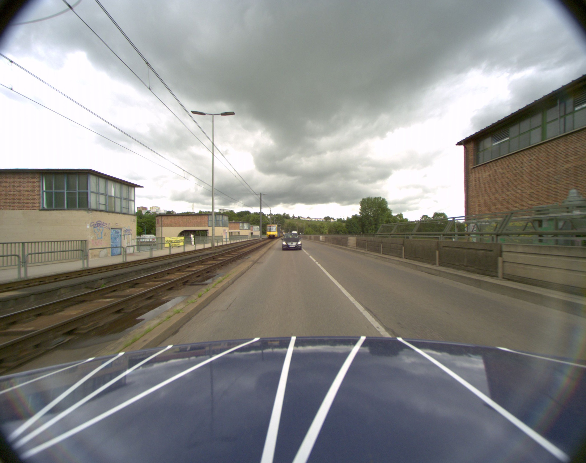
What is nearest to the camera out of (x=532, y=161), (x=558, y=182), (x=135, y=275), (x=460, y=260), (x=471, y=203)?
(x=460, y=260)

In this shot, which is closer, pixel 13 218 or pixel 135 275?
pixel 135 275

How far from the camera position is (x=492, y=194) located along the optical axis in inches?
578

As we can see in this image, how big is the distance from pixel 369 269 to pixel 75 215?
17.3 m

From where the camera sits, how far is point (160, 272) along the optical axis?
8.41 metres

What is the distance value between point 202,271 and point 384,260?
8.52 metres

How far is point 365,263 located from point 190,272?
815cm

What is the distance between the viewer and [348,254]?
1452cm

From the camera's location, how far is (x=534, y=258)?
4.38 meters

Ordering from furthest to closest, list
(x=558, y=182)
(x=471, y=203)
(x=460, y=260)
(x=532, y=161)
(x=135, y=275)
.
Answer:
1. (x=471, y=203)
2. (x=532, y=161)
3. (x=558, y=182)
4. (x=135, y=275)
5. (x=460, y=260)

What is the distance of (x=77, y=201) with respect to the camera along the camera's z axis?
12736mm

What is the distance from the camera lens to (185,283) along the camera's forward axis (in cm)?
607

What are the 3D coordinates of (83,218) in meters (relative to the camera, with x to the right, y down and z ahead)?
(-12.95, -0.93, 12.62)

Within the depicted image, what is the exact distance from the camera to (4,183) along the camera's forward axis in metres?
12.4

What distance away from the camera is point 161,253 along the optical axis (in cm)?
1705

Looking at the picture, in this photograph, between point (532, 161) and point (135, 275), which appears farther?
point (532, 161)

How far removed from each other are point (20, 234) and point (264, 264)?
598 inches

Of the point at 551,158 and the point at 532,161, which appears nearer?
the point at 551,158

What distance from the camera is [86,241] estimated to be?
41.4 feet

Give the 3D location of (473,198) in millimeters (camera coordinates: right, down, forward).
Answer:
(14077, -2774, 16100)

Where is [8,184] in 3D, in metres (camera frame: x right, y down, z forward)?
(-17.31, -2.96, 12.45)

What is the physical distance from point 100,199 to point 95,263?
14.3ft

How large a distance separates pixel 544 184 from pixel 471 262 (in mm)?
11354
